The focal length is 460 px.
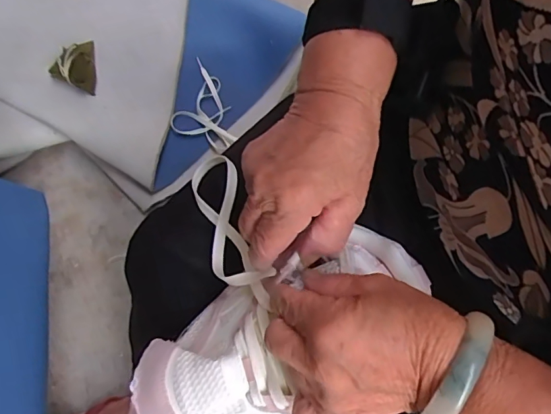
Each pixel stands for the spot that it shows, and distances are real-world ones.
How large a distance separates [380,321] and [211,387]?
13.1 cm

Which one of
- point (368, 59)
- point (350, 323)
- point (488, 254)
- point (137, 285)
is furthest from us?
point (137, 285)

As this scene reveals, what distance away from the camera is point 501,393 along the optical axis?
207 millimetres

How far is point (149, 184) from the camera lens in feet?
2.534

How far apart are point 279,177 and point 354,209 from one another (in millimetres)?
52

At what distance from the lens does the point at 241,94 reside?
31.34 inches

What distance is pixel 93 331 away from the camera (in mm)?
726

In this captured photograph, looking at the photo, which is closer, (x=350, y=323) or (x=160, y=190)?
(x=350, y=323)

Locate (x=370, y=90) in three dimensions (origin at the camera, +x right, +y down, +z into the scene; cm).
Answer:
(5.4, -6.7, 26.2)

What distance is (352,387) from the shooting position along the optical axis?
230 mm

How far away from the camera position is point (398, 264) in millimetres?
312

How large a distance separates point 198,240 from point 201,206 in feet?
0.092

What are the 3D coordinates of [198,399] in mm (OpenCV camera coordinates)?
(-50, 124, 295)

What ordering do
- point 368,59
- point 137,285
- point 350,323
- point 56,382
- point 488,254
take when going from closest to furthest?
point 350,323
point 368,59
point 488,254
point 137,285
point 56,382

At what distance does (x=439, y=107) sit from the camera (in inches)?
11.81

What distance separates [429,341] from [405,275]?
0.301ft

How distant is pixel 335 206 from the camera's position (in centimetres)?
26.4

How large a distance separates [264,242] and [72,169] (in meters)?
0.655

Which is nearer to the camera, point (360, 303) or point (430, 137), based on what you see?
point (360, 303)

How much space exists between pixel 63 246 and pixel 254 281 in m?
0.591

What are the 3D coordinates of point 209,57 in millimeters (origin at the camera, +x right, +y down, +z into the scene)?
(-114, -260, 790)

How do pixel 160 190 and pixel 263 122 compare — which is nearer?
pixel 263 122

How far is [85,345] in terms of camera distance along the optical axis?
28.37 inches
